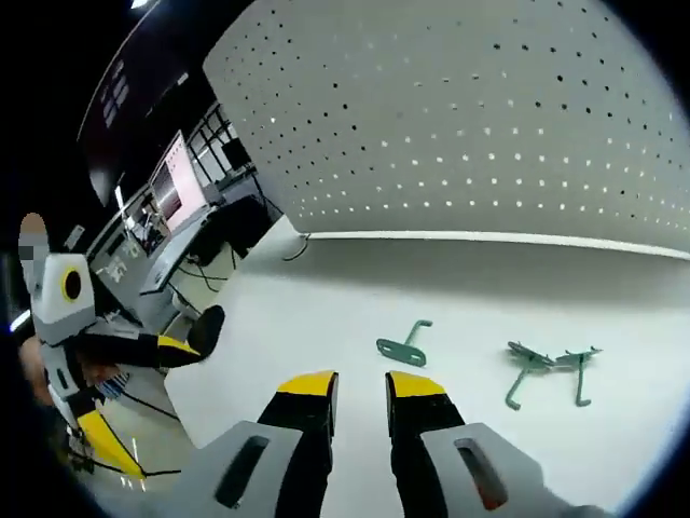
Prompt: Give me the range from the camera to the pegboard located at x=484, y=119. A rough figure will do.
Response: About 14 cm

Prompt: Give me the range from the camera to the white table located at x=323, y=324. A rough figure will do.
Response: About 24 cm

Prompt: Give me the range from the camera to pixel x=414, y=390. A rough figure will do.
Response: About 8 cm

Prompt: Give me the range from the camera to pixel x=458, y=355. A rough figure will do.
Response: About 16 cm

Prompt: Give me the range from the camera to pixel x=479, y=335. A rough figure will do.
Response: About 16 cm

